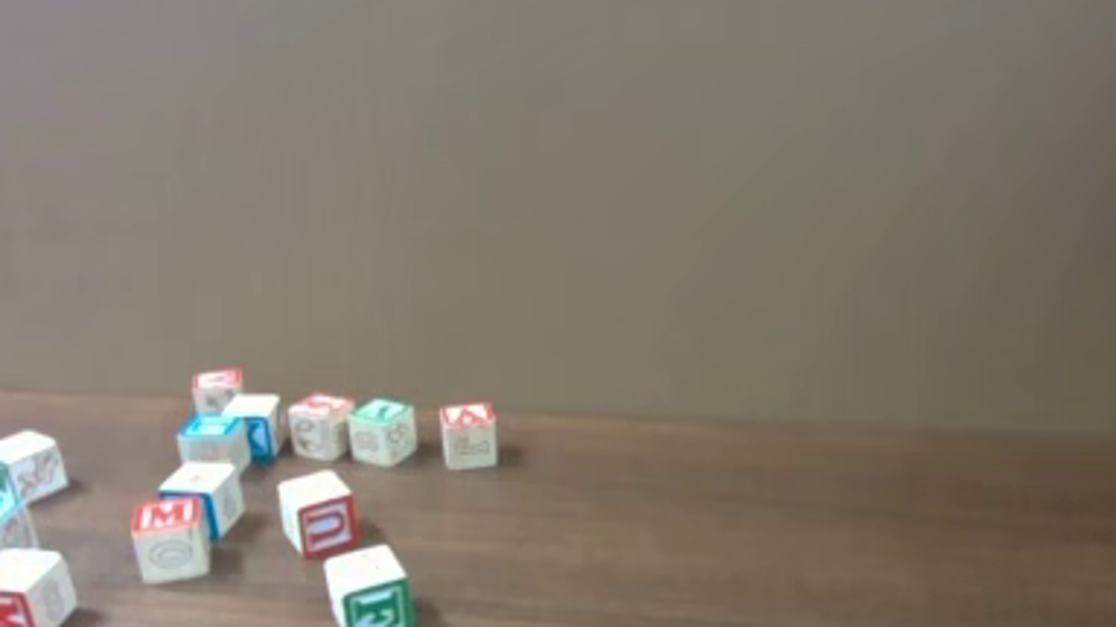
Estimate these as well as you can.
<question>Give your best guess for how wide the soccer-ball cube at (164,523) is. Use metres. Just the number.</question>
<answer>0.034</answer>
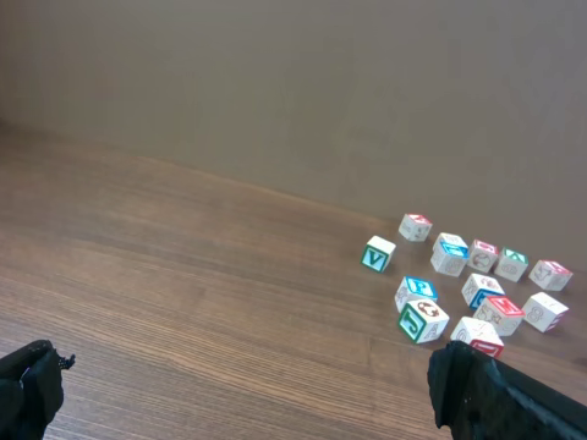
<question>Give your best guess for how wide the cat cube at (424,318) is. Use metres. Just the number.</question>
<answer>0.042</answer>
